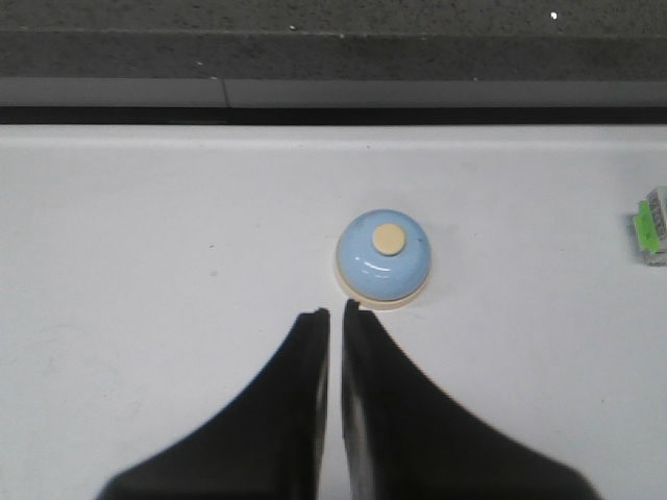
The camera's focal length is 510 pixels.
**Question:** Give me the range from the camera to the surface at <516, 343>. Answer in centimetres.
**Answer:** ~32.1cm

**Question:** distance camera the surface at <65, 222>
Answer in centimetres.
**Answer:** ~34.8cm

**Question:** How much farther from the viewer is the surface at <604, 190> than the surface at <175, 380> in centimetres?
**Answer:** ~6.3cm

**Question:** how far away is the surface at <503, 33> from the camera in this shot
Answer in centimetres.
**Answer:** ~30.1cm

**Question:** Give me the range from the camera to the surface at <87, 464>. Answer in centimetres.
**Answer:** ~28.6cm

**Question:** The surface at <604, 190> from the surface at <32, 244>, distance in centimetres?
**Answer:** ~39.6cm

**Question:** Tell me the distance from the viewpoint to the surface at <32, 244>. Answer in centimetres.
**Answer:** ~34.1cm

